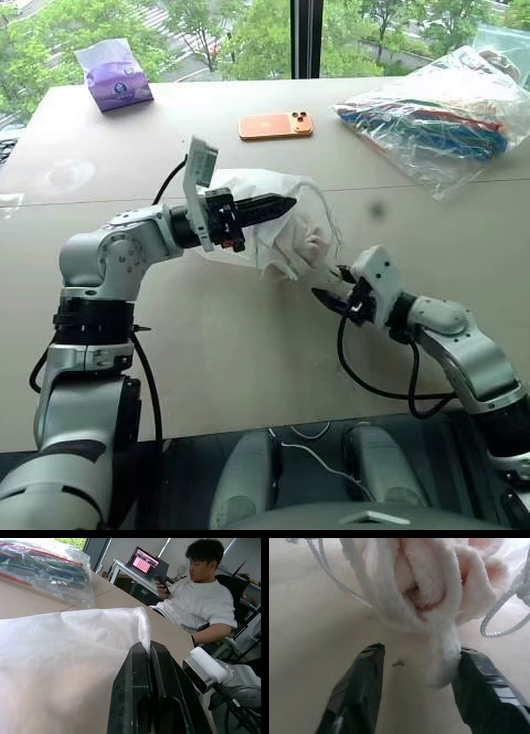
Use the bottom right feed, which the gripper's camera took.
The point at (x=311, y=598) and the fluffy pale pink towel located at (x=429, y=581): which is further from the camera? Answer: Ranking the point at (x=311, y=598) and the fluffy pale pink towel located at (x=429, y=581) by depth, the farther comes out as the point at (x=311, y=598).
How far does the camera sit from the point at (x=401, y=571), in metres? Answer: The point at (x=401, y=571) appears at a camera distance of 0.080 m.
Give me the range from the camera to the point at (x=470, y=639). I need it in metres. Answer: Relative to the camera, the point at (x=470, y=639) sits at a depth of 0.117 m.
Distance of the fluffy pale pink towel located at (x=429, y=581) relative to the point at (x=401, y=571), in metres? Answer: The Euclidean distance from the point at (x=401, y=571) to the fluffy pale pink towel located at (x=429, y=581) measures 0.014 m.
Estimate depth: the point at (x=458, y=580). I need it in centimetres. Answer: From the lens, the point at (x=458, y=580) is about 7.3 cm away.
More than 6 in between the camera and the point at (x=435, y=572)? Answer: no
